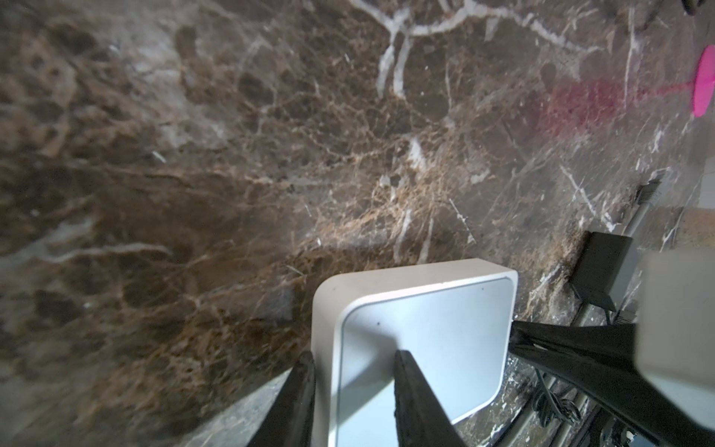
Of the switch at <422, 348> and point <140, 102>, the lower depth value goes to point <140, 102>.
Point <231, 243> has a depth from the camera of 83 millimeters.
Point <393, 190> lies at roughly 111 millimeters from the camera.
